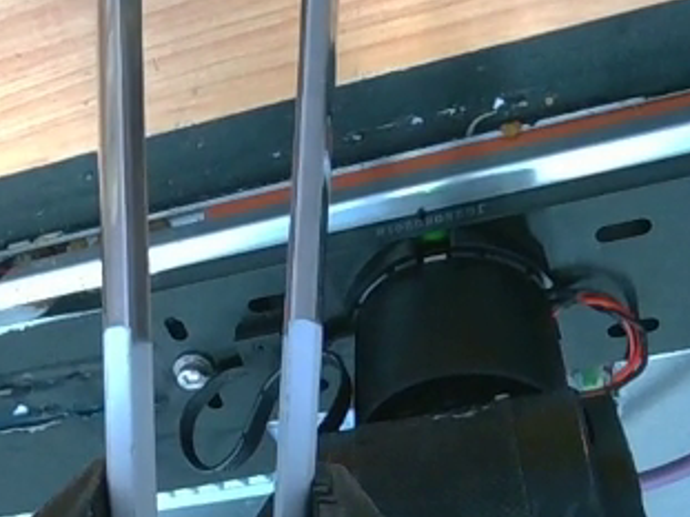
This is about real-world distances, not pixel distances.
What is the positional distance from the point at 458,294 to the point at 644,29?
9.2 centimetres

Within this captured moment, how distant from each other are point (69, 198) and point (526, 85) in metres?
0.15

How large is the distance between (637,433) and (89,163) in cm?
22.2

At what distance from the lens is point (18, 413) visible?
0.36 meters

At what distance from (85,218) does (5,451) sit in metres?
0.11

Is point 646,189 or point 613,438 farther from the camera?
point 646,189

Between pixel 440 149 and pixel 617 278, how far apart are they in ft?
0.23

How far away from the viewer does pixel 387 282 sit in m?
0.29

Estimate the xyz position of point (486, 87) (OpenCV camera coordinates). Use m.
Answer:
(0.042, -0.050, 0.297)

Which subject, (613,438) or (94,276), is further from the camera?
(94,276)

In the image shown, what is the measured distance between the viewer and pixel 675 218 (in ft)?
0.97

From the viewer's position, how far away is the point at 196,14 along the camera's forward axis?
263mm

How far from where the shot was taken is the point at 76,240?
33.2cm

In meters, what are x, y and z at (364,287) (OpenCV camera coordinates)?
(0.006, 0.009, 0.297)

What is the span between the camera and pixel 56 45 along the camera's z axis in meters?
0.27

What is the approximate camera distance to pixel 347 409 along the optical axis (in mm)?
327

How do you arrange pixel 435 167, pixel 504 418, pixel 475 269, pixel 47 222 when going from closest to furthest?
pixel 504 418
pixel 475 269
pixel 435 167
pixel 47 222

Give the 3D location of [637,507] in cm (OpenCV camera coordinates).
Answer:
(6.0, 5.2, 19.9)

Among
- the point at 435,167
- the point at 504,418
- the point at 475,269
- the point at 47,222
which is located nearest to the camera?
the point at 504,418

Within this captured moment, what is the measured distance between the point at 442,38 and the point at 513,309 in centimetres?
7.6

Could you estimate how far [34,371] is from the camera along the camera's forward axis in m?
0.35

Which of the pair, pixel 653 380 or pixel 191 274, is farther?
pixel 653 380

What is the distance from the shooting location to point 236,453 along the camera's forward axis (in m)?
0.33
